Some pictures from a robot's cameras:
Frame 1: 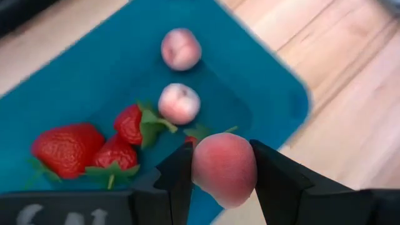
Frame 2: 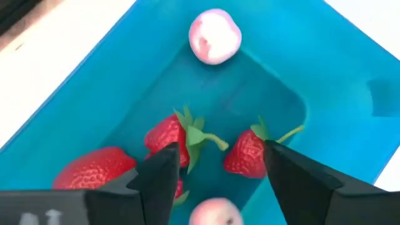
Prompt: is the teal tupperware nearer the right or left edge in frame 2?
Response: right

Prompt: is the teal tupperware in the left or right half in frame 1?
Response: left

